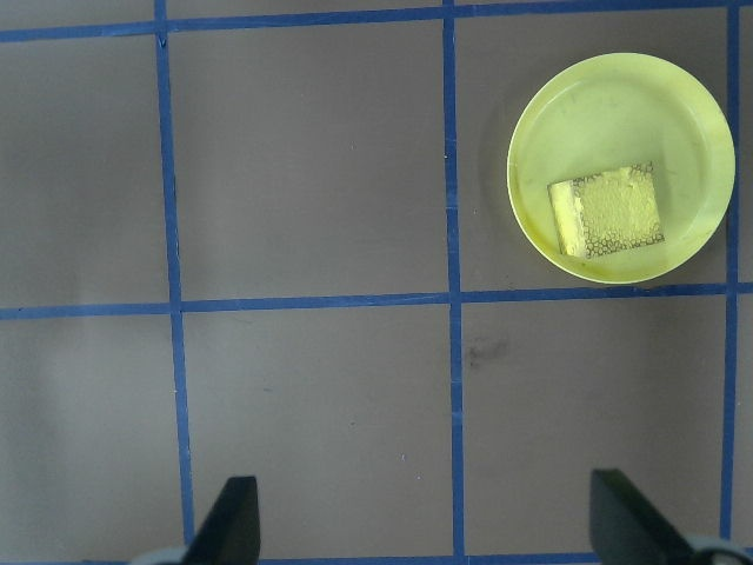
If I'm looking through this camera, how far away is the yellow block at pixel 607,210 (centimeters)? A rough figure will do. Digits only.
40
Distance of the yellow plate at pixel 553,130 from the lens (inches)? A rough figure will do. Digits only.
18
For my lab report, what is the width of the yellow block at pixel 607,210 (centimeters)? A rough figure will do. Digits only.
8
